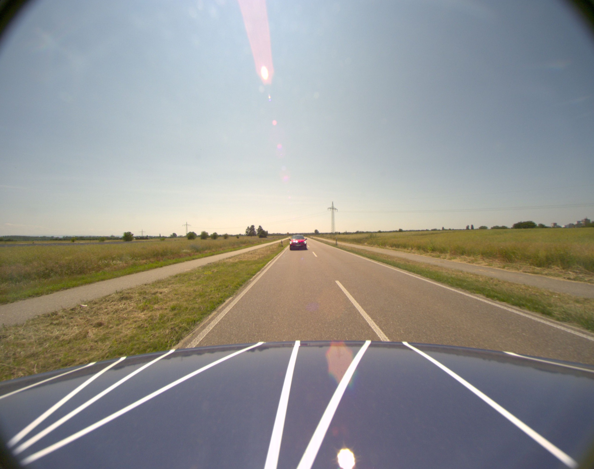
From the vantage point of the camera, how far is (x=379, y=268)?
10288 mm

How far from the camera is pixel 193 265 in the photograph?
1398cm

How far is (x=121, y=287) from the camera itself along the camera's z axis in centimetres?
852

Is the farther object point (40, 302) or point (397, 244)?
point (397, 244)

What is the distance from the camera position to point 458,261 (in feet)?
43.5

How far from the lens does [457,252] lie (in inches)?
599

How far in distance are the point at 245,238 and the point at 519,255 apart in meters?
38.4

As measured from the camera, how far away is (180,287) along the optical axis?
7.54m

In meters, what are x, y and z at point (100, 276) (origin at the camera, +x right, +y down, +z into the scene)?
(-9.67, 1.92, 10.22)

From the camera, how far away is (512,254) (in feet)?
38.1

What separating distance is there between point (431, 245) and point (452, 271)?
9365 mm

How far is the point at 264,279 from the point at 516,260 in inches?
532

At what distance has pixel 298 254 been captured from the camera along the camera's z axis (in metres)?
18.1

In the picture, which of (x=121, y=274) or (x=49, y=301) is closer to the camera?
(x=49, y=301)

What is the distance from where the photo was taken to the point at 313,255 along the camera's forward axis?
669 inches

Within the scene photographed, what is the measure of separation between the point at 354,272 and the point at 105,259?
1388cm

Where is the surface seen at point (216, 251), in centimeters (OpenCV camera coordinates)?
(-951, 169, 2418)

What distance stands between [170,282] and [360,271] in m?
8.06

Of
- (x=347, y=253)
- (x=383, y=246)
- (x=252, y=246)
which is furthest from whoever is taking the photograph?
(x=252, y=246)

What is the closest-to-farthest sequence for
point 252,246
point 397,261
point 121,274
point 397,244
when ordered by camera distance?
point 121,274
point 397,261
point 397,244
point 252,246

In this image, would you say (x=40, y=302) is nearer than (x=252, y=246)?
Yes

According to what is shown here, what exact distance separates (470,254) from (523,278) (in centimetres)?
605

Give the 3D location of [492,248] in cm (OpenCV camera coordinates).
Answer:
(1193, 70, 1282)
